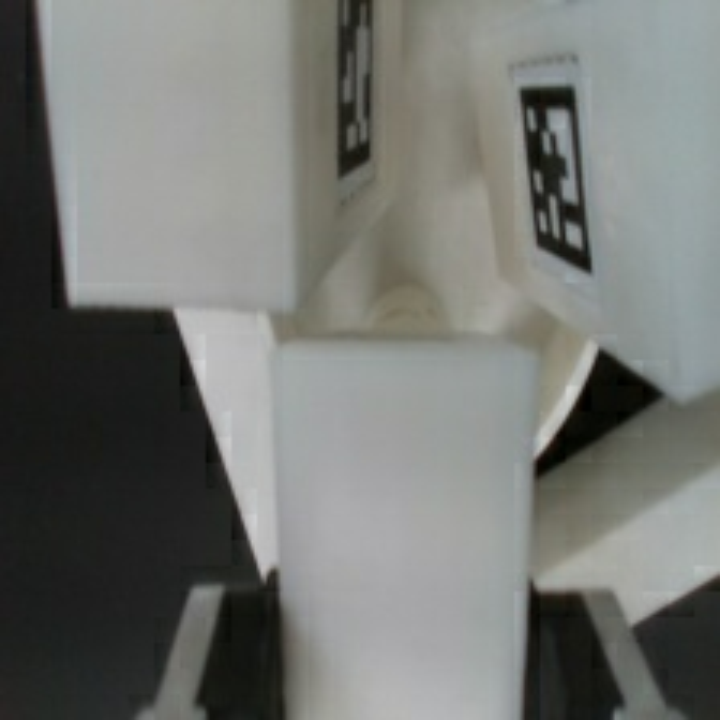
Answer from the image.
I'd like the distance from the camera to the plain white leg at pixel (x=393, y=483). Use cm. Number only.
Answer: 7.4
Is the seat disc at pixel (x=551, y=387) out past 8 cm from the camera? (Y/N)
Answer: Y
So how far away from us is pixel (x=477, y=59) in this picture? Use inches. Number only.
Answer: 5.6
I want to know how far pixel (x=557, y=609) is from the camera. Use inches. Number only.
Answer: 3.1
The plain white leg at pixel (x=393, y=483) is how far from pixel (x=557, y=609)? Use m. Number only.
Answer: 0.028
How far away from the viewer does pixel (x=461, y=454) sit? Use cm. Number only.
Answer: 7.3
